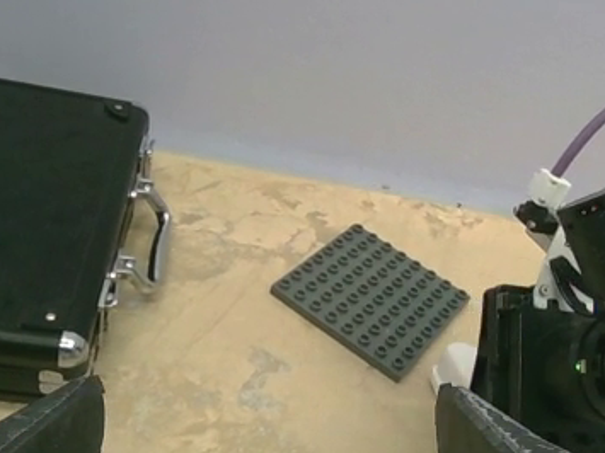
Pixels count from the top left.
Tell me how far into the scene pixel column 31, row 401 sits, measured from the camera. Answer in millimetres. Its depth is about 409 mm.
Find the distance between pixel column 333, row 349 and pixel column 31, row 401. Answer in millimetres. The distance is about 220 mm.
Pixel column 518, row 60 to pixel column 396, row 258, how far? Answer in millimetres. It comes to 223 mm.
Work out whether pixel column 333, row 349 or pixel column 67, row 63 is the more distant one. Pixel column 67, row 63 lies farther out.
